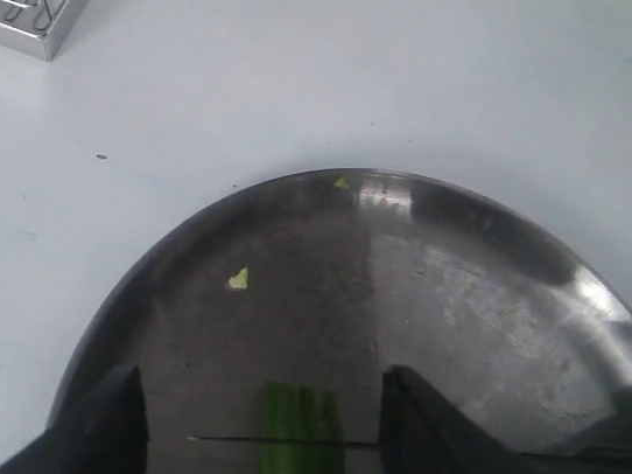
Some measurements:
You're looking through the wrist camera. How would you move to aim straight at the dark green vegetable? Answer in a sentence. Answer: Adjust 0.014 m to the right and 0.067 m down.
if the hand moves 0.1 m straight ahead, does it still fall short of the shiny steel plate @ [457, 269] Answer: yes
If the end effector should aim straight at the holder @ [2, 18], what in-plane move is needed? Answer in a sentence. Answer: Move 0.125 m to the left and 0.081 m up to align with the holder.
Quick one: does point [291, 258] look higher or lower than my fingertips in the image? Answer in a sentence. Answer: In the image, point [291, 258] appears higher than the fingertips.
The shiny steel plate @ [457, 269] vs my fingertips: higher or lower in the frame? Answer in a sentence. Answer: The shiny steel plate @ [457, 269] is higher in the frame.
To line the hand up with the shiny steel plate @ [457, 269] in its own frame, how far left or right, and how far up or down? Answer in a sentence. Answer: In the gripper frame, pointing the fingers straight at the shiny steel plate @ [457, 269] calls for a shift of 0.092 m to the right and 0.029 m down.
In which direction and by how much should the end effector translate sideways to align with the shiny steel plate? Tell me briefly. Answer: 0.092 m to the right or so.
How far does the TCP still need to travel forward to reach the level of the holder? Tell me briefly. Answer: 0.201 m more.
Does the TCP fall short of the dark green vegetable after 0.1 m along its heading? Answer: no
